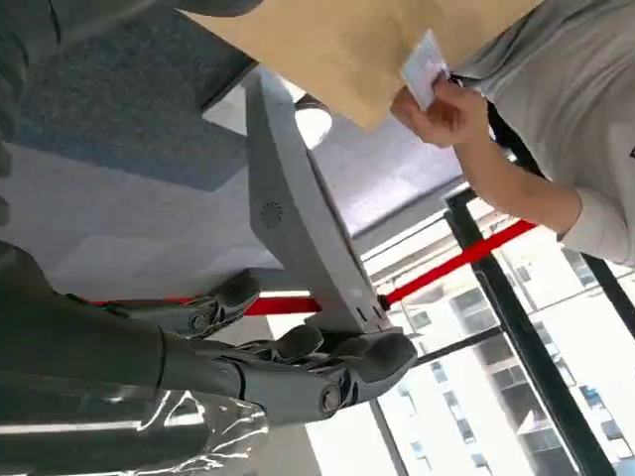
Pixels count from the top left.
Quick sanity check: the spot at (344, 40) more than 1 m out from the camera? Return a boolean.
False

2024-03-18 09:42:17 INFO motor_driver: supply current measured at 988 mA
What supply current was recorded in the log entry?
The log entry recorded a supply current of 988 mA.

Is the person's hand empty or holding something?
Holding something

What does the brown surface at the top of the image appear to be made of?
It appears to be made of wood or a similar board material.

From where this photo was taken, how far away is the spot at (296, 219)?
1.34 m, roughly.

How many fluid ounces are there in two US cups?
There are 16 US fluid ounces in two US cups.

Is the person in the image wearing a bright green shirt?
No, it is not green.

